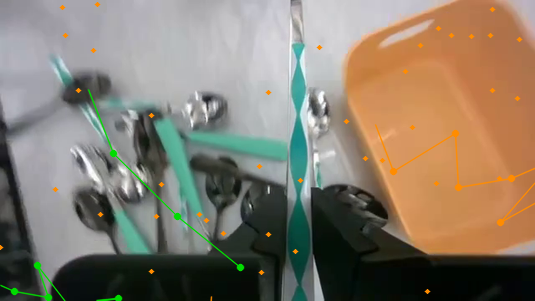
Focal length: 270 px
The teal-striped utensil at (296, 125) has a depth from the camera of 98 millimeters.
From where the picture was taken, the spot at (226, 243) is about 63 millimeters away.
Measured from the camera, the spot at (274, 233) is 68 millimeters away.
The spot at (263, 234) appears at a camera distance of 67 millimeters.
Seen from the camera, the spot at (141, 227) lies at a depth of 299 millimeters.
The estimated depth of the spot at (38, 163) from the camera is 323 millimeters.
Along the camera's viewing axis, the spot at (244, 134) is 302 millimeters out.
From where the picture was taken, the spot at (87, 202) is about 290 millimeters away.
